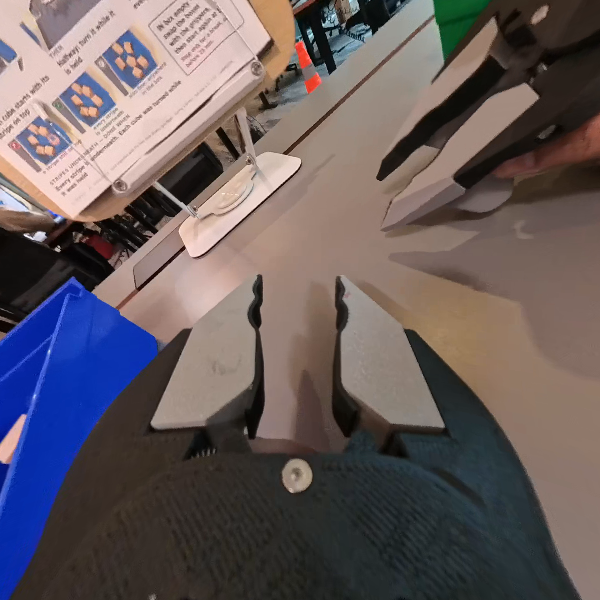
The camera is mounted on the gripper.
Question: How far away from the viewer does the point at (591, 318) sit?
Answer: It's about 12.5 centimetres away.

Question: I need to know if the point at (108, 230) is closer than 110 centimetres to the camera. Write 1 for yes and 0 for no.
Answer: 0

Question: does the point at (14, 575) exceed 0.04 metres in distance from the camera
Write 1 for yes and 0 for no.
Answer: 1

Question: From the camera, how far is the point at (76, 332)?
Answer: Somewhere near 19.4 centimetres.

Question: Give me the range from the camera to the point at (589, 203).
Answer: The camera is 15.5 centimetres from the point at (589, 203).

